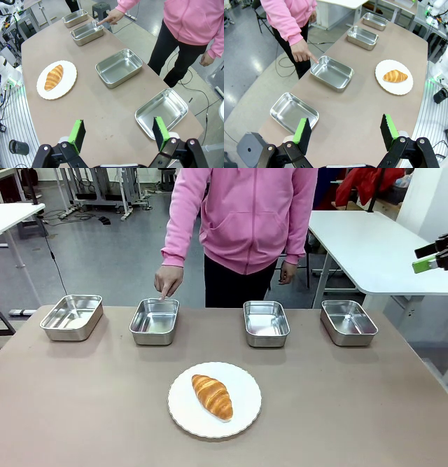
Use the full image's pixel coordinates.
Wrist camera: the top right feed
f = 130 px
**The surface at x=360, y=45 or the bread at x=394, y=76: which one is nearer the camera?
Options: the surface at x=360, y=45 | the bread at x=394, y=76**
the bread at x=394, y=76

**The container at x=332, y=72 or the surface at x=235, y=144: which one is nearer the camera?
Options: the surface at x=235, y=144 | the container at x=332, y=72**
the container at x=332, y=72

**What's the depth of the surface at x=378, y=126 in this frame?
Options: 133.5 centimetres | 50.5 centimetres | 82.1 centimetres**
50.5 centimetres

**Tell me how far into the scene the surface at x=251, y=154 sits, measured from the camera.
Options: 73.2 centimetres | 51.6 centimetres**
73.2 centimetres

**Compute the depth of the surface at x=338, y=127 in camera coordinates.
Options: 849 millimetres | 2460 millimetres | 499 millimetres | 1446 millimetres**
499 millimetres

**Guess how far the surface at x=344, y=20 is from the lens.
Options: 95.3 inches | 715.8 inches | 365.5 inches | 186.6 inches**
95.3 inches

